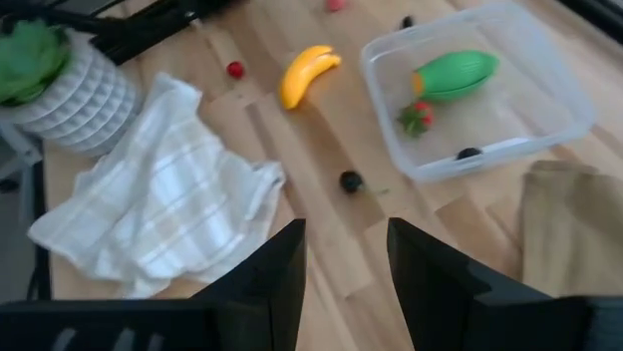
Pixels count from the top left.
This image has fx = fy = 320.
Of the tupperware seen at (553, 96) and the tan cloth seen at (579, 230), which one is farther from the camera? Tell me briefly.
The tupperware is the more distant one.
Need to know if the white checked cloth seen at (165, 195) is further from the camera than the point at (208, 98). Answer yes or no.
no
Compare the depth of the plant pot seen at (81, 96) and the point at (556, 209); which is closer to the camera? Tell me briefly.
The point at (556, 209), I think.
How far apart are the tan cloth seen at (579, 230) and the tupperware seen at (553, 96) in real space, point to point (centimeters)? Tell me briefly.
I get 15.0 cm.
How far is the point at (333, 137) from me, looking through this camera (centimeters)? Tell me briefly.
About 39.1 cm from the camera.
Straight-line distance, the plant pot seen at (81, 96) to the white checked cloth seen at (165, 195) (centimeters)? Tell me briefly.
It comes to 16.9 cm.
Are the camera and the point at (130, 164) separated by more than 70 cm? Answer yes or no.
no
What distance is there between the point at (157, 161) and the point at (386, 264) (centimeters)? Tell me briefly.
About 26.3 cm apart.
